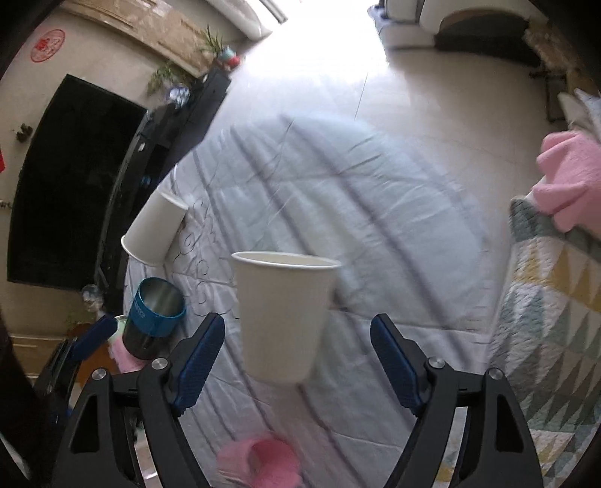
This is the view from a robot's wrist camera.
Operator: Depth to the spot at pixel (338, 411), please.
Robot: ~15.8 centimetres
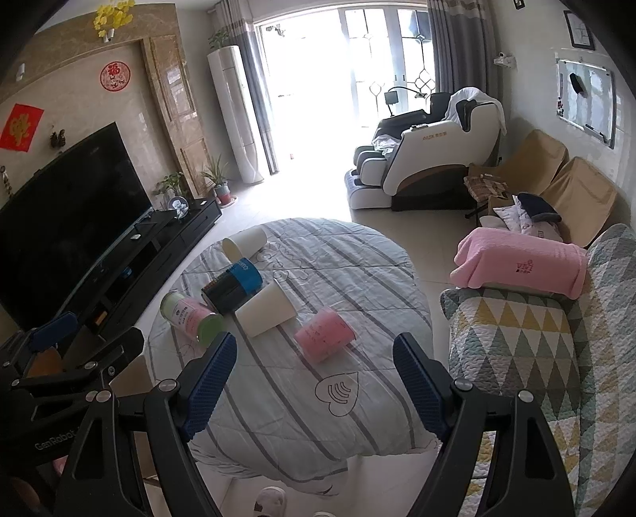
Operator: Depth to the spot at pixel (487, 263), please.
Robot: ~68.8 centimetres
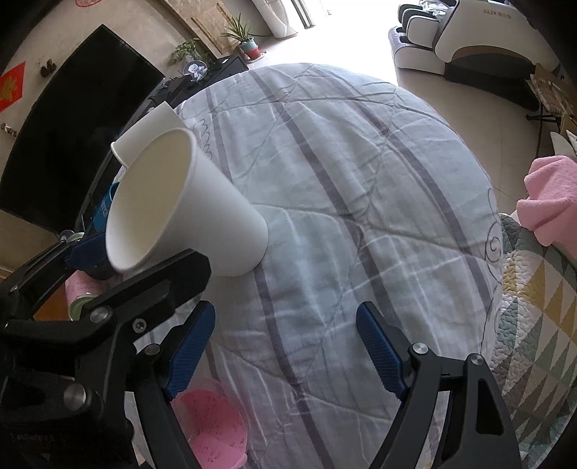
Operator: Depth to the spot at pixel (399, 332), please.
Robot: ~8.2 centimetres
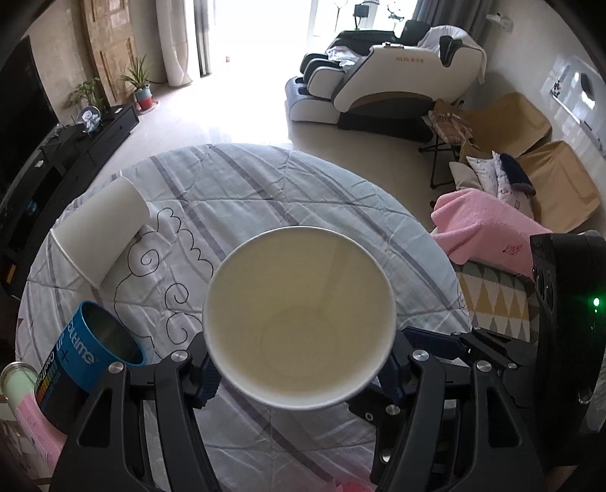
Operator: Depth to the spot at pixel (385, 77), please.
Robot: ~101.6 centimetres
